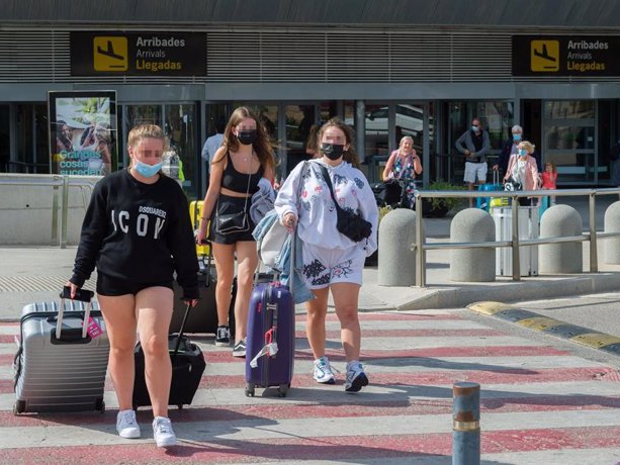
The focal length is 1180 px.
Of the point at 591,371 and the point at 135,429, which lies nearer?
the point at 135,429

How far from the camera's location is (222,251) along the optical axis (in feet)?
29.5

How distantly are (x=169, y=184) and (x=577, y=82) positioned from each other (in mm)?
23366

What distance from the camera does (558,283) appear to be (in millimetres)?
13012

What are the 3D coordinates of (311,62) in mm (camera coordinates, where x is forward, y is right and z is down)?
(26282, 22, -3793)

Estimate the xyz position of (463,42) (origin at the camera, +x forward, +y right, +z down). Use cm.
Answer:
(2731, 355, -438)

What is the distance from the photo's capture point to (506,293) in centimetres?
1255

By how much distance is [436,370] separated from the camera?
8.79 meters

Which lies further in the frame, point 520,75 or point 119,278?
point 520,75

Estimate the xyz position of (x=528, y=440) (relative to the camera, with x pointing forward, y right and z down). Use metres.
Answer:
(6.81, 1.26, 1.20)

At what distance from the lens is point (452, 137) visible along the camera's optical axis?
28260mm

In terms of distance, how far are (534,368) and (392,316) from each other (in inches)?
102

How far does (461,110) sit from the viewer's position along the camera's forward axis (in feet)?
92.7

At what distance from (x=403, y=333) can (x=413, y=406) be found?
2839 millimetres

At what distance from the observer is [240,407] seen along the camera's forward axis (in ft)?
24.5

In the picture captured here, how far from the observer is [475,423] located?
495 centimetres

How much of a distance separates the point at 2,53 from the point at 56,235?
9122 mm

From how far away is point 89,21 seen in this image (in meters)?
24.4

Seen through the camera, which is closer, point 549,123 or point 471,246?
point 471,246

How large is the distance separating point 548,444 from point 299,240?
219 cm

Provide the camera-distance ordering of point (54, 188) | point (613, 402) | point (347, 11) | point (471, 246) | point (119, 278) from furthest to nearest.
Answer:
point (347, 11) → point (54, 188) → point (471, 246) → point (613, 402) → point (119, 278)

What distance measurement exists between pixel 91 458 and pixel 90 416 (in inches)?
36.7

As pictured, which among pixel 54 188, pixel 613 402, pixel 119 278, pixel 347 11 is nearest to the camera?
pixel 119 278
